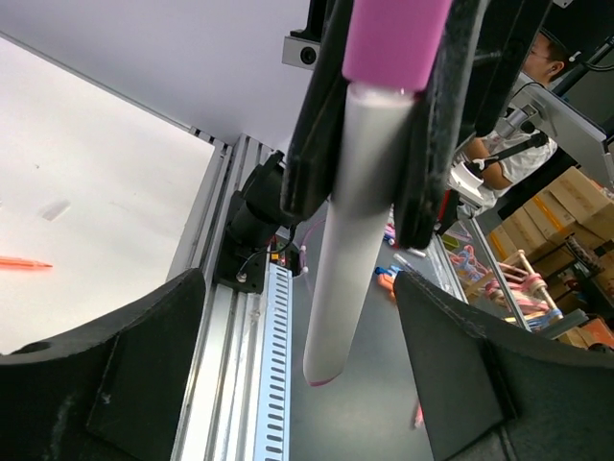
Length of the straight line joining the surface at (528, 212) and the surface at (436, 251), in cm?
335.1
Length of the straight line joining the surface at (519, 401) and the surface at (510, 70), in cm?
8.9
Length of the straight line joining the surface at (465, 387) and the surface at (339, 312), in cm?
3.5
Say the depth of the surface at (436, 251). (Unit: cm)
93.4
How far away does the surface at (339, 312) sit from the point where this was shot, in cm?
9.2
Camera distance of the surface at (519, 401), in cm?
6.7
